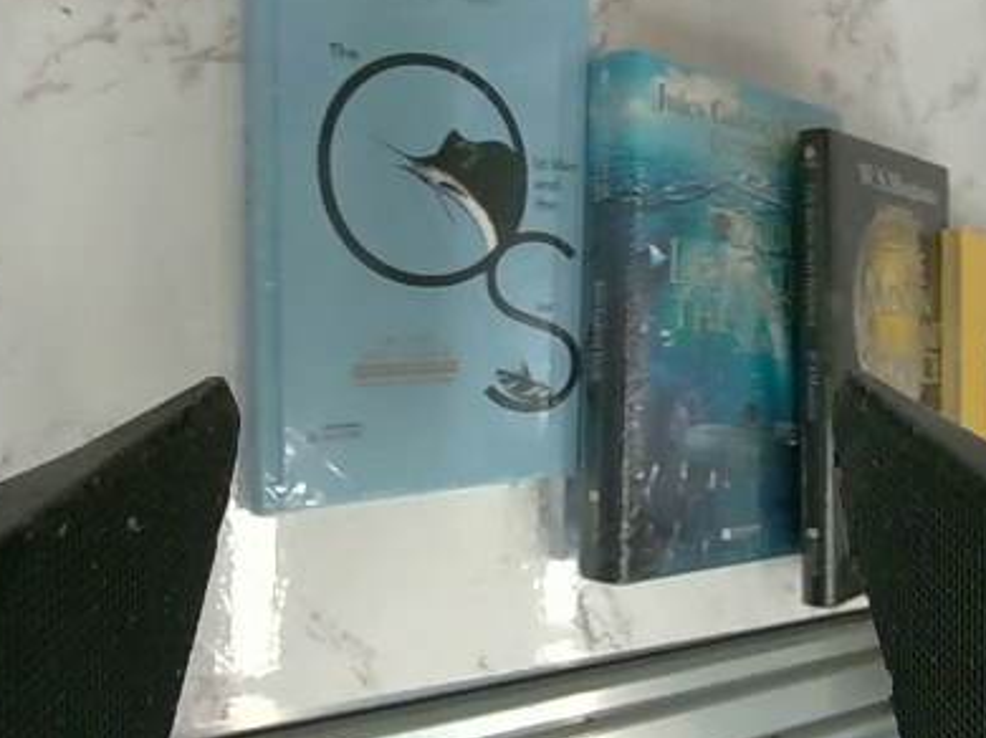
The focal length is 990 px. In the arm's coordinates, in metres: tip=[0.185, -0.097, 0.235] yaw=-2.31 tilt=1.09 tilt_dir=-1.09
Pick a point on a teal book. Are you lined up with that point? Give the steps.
Teal book: pixel (413, 64)
Going straight down, the gripper lands at: (168, 383)
Error right in the image: about 0.083 m
Error up in the image: about 0.121 m
Image right, in the arm's axes = (cos(yaw), sin(yaw)) = (cos(-2.31), sin(-2.31)) = (-0.674, -0.739)
Image up, in the arm's axes = (-sin(yaw), cos(yaw)) = (0.739, -0.674)
Move = error right * image right + error up * image up = 0.083 * (-0.674, -0.739) + 0.121 * (0.739, -0.674) = (0.033, -0.143) m
Target = tip + move = (0.185, -0.097) + (0.033, -0.143) = (0.218, -0.240) m
Distance to move = sqrt(0.033^2 + (-0.143)^2) = 0.147 m
Lined up (within 0.02 m)? 0.147 >= 0.02, so no
